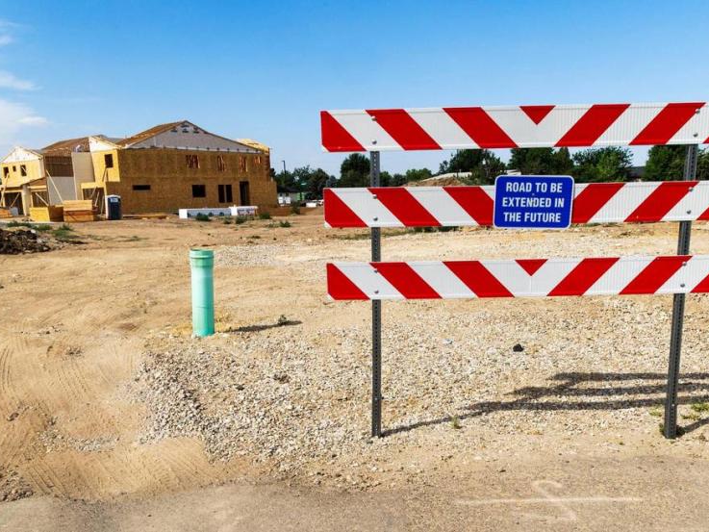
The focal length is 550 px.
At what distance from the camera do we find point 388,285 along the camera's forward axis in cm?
403

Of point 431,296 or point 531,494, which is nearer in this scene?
point 531,494

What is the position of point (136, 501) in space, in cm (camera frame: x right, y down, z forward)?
(-138, 149, 344)

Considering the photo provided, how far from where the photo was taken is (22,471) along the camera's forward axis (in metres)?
3.84

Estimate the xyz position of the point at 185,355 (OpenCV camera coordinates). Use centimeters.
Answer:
(-193, 102, 623)

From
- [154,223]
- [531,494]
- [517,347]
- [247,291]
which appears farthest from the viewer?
[154,223]

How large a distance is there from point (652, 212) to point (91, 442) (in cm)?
451

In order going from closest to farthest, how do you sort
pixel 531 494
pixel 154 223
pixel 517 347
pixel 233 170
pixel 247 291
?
pixel 531 494 → pixel 517 347 → pixel 247 291 → pixel 154 223 → pixel 233 170

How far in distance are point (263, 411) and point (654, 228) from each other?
61.7 ft

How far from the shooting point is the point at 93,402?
5033mm

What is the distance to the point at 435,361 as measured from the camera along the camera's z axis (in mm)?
5858

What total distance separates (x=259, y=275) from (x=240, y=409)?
25.4 feet

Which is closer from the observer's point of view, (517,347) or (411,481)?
(411,481)

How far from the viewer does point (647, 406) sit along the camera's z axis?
4647 millimetres

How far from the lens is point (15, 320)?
27.0 ft

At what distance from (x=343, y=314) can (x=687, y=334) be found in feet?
13.9

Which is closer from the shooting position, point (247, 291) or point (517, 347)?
point (517, 347)

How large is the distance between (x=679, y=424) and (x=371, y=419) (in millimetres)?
2323

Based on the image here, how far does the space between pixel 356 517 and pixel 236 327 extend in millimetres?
4663

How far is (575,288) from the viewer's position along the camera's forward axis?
160 inches

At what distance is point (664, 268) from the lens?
4.08m

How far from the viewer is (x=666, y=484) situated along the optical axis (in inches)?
137

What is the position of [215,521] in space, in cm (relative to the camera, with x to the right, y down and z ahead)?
(-80, 147, 315)
